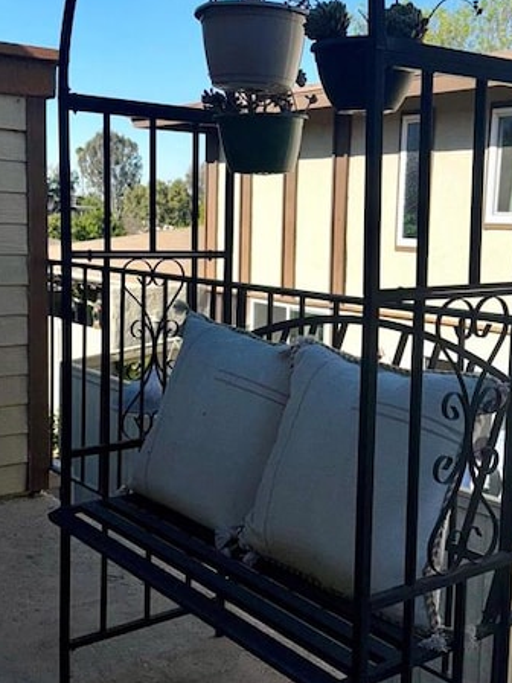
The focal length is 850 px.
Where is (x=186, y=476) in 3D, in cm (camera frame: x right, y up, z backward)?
(-14, -28, -178)

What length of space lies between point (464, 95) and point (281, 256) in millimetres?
2776

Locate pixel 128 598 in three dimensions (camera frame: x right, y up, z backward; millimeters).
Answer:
(-365, -739, -2487)

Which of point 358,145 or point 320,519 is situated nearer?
point 320,519

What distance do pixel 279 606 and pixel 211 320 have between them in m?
0.74

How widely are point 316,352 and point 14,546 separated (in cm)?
172

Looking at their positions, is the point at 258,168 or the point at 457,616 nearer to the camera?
the point at 457,616

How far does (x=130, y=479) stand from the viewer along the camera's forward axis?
1.97m

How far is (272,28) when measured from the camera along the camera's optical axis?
1600mm

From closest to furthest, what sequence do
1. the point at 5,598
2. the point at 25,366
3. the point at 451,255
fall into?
1. the point at 5,598
2. the point at 25,366
3. the point at 451,255

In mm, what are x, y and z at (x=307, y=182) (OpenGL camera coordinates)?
(511, 1587, -8438)

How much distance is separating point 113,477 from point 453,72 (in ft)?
14.5

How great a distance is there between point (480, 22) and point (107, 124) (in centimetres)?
1846

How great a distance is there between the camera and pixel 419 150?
124 centimetres

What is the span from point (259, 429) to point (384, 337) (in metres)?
5.30

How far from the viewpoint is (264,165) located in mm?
1819

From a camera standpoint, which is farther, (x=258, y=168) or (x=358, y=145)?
(x=358, y=145)

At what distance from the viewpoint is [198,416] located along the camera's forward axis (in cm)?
180

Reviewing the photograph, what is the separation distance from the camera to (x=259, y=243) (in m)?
9.16

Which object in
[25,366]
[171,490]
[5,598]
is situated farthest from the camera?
[25,366]

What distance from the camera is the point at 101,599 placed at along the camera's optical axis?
7.12 feet

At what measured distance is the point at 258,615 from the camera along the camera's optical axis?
145 cm

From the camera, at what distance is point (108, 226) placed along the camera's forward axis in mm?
2179
